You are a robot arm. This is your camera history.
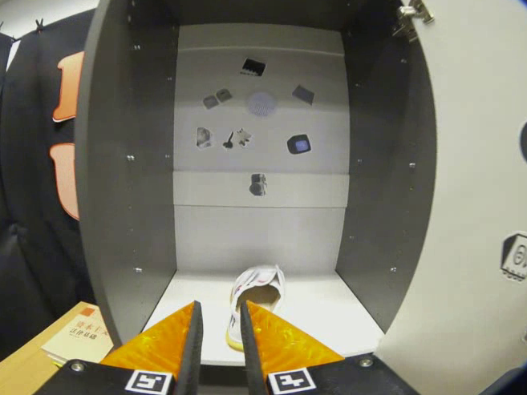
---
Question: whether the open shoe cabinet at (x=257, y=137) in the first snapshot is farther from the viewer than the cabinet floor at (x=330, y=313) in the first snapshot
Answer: Yes

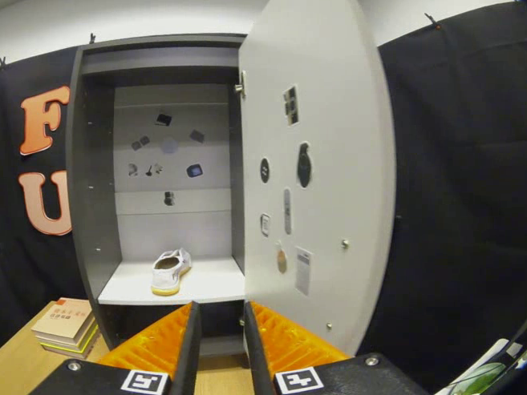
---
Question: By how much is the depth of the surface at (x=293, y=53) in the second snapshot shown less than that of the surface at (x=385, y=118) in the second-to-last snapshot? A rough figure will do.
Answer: 9 cm

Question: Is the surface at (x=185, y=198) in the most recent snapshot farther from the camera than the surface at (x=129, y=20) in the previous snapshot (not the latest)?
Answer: Yes

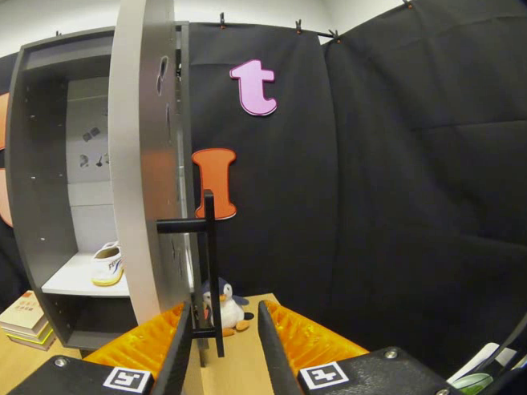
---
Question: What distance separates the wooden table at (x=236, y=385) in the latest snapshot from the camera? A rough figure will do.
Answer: 49 cm

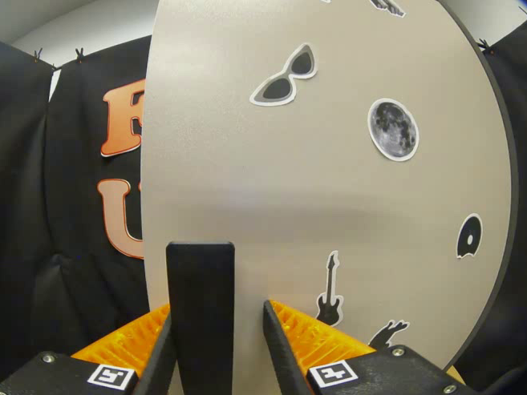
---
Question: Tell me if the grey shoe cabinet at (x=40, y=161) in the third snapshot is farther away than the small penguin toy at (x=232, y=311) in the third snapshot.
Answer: No

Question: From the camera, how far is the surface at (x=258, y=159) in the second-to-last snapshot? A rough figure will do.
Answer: 106 cm

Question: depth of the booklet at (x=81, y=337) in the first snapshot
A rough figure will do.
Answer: 43 cm

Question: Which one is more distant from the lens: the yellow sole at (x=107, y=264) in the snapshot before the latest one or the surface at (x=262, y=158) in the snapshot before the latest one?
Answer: The surface at (x=262, y=158) in the snapshot before the latest one

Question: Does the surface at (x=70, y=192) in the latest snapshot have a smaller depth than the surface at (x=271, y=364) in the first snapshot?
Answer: No

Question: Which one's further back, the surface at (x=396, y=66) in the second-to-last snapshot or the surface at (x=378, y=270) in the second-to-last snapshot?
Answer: The surface at (x=378, y=270) in the second-to-last snapshot

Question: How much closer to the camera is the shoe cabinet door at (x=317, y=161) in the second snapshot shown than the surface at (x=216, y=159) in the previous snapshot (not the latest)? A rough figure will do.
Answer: 75 cm

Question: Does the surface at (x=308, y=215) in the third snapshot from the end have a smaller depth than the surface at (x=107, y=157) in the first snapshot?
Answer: No

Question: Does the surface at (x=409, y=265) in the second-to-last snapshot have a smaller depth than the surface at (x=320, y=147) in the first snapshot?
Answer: No

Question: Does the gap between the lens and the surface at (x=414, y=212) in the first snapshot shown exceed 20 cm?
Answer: Yes

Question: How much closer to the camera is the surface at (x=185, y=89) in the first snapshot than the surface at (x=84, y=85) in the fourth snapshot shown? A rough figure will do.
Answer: 36 cm

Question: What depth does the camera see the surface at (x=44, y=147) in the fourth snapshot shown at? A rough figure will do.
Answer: 81 cm

